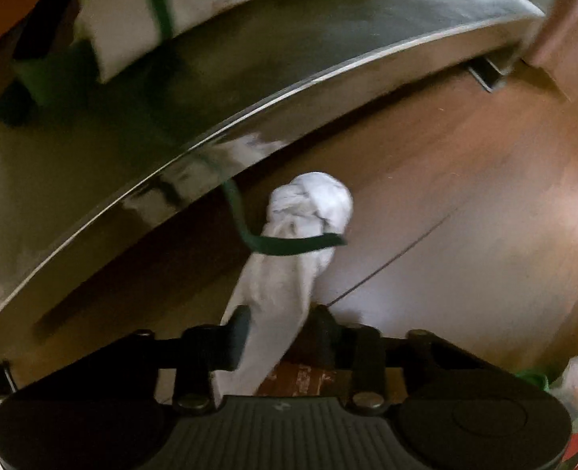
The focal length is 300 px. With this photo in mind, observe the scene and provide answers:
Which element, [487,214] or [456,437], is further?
[487,214]

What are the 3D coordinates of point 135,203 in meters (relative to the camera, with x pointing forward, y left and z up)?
(0.089, 0.051, 0.011)

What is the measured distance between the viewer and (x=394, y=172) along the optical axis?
0.188m

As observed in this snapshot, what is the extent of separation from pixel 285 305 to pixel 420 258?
0.095 meters

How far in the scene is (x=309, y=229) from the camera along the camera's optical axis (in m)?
0.147

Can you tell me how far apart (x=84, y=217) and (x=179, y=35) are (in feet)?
0.244

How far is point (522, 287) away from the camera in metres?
0.169

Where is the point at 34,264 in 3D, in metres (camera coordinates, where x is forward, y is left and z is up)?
(0.077, 0.092, -0.010)

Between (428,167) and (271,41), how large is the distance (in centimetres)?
14.5

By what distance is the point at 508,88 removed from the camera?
0.207 m

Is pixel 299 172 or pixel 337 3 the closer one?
pixel 337 3

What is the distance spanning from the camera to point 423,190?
185 mm

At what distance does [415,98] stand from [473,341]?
0.603ft

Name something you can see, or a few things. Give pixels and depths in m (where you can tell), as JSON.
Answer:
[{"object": "pale crumpled bag", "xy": [573, 386]}, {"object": "white knotted bag", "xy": [283, 282], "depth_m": 0.139}, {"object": "green band", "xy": [158, 8]}, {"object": "wooden floor", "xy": [463, 199], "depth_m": 0.184}, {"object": "low glossy shelf", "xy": [204, 107], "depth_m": 0.084}, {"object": "brown wrapper", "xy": [304, 378]}]

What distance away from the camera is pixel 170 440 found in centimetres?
4.5

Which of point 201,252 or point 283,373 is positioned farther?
point 201,252

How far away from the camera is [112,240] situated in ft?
0.326

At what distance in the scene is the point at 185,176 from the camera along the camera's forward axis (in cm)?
9.5
